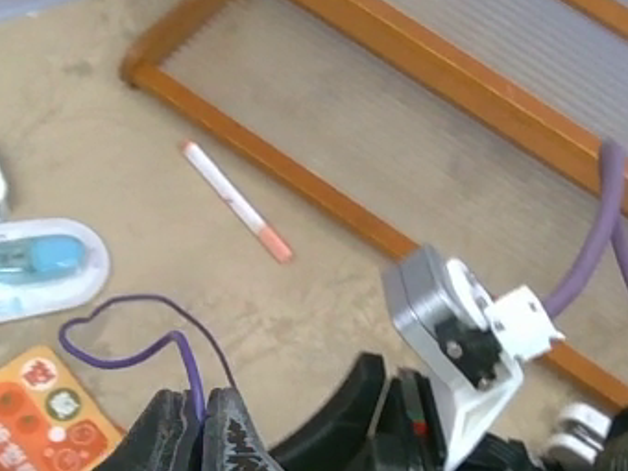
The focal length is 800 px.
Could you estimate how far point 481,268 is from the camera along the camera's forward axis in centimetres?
62.9

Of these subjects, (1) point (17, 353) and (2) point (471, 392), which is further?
(1) point (17, 353)

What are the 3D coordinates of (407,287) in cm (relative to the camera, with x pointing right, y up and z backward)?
(3.4, -2.0, -30.1)

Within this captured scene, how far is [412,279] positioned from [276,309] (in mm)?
271

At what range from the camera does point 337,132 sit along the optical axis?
0.66m

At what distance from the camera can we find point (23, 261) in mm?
509

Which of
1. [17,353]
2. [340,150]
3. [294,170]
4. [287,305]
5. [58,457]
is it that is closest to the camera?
[58,457]

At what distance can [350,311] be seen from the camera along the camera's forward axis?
58.0cm

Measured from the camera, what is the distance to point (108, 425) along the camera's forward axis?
0.48 metres

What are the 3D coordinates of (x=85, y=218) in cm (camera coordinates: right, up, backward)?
(-16.4, 1.2, -55.8)

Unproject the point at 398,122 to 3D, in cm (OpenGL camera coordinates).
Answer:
(6.9, 9.4, -68.1)

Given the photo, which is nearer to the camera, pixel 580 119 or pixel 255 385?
pixel 255 385

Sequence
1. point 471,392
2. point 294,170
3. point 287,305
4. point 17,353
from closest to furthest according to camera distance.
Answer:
point 471,392 < point 17,353 < point 287,305 < point 294,170

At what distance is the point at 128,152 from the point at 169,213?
0.198 feet

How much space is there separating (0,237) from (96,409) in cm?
13.8

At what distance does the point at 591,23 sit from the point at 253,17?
0.910 ft

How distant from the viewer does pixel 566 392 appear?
593mm

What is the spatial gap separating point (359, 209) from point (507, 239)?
13.2 centimetres

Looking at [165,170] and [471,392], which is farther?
[165,170]

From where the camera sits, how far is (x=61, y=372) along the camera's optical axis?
0.49m

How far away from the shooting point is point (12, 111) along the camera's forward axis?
0.59 m

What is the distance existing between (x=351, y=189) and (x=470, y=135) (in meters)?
0.13

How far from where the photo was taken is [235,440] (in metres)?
0.11
